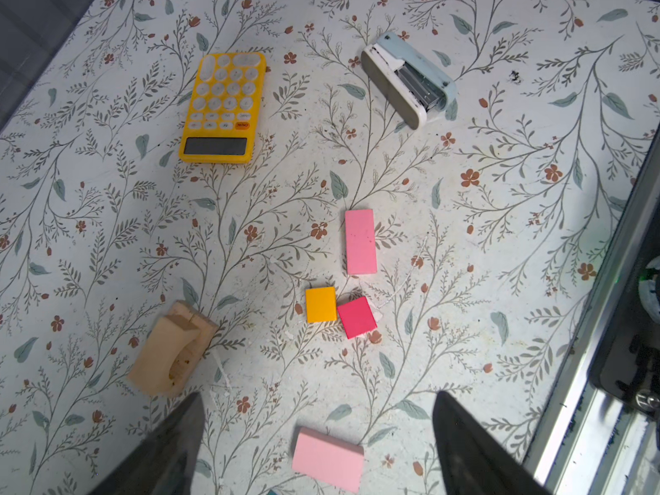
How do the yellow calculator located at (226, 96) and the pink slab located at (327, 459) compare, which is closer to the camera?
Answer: the pink slab
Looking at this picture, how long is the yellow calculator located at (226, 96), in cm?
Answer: approximately 13.9 cm
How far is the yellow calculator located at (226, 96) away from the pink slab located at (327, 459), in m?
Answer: approximately 0.370 m
